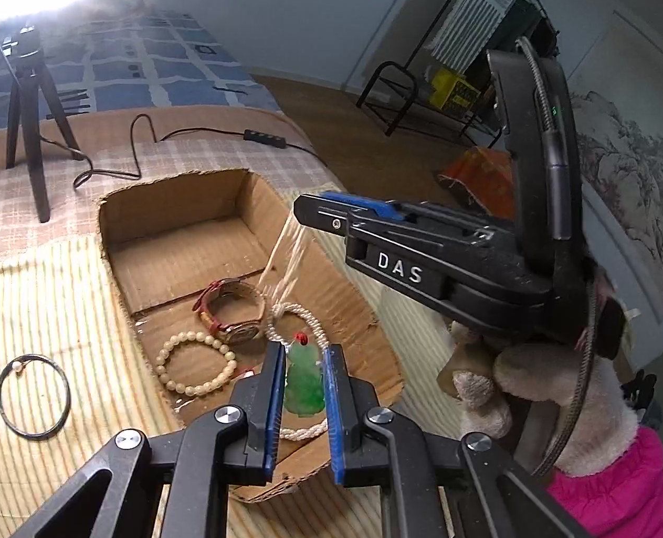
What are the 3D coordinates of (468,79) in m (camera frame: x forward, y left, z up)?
(1.855, -0.998, 1.327)

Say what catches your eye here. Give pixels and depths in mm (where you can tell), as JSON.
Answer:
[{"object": "dark bangle", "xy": [33, 396]}, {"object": "cream bead bracelet", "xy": [196, 362]}, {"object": "chain", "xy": [287, 259]}, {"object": "open cardboard box", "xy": [175, 223], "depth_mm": 294}, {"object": "white pearl necklace", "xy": [298, 317]}, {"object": "green jade pendant", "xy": [303, 383], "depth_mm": 119}]

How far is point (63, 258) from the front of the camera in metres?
0.221

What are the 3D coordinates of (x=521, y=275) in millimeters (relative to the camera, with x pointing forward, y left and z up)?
(96, -65, -2)

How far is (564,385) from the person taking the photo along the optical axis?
9.5 cm

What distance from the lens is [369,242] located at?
12.1 centimetres

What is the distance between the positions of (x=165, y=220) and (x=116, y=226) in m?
0.053

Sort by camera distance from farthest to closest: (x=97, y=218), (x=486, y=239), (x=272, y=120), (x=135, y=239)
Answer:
(x=272, y=120) > (x=135, y=239) > (x=97, y=218) > (x=486, y=239)

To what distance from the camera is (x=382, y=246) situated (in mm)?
117

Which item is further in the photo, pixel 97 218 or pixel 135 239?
pixel 135 239

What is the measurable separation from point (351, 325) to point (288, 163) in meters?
0.289

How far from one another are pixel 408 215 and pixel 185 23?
1263 mm

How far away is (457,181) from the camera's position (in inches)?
61.00

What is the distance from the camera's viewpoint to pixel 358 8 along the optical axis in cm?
142.7

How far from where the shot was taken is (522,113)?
0.086 meters

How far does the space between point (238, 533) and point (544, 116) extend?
293mm

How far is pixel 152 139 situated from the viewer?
375 millimetres

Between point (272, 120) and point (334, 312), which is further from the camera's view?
point (272, 120)
